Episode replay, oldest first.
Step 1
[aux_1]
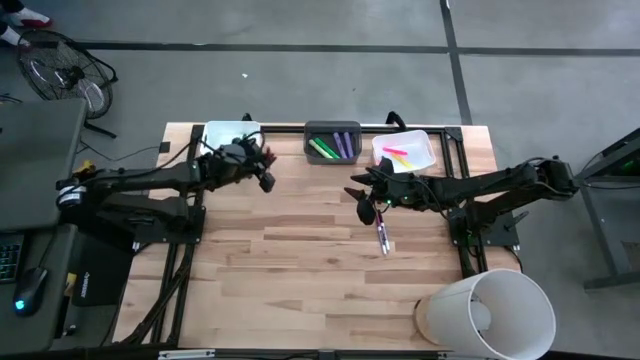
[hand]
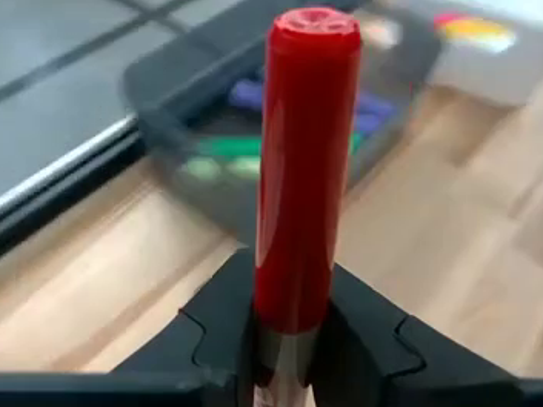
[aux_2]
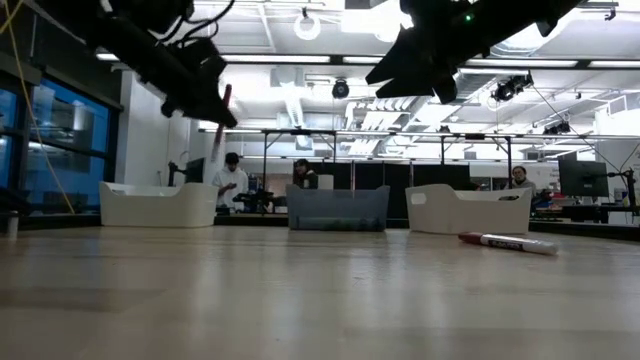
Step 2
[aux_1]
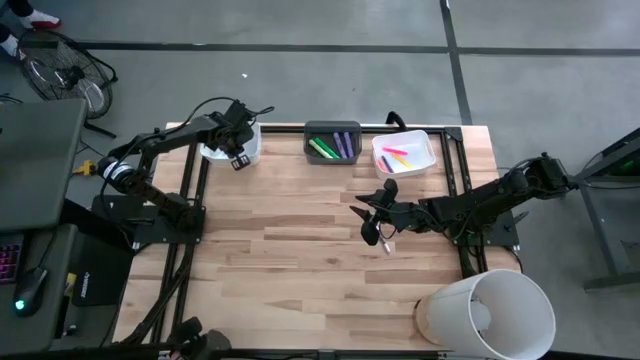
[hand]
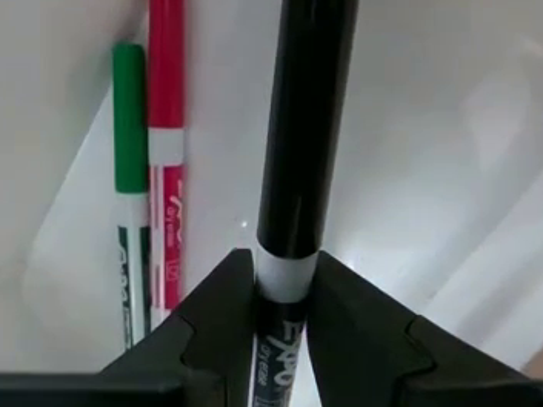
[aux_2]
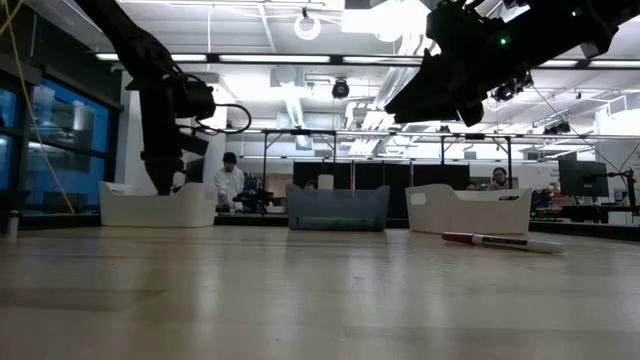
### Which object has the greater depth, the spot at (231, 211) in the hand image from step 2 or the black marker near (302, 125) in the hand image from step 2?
spot at (231, 211) in the hand image from step 2

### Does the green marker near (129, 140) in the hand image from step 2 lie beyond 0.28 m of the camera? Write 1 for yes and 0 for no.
0

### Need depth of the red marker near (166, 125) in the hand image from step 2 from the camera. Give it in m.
0.150

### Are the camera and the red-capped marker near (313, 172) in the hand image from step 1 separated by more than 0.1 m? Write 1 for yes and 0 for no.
0

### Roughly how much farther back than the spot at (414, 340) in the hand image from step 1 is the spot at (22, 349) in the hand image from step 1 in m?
0.200

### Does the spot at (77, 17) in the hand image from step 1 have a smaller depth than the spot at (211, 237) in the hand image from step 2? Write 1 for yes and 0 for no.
0

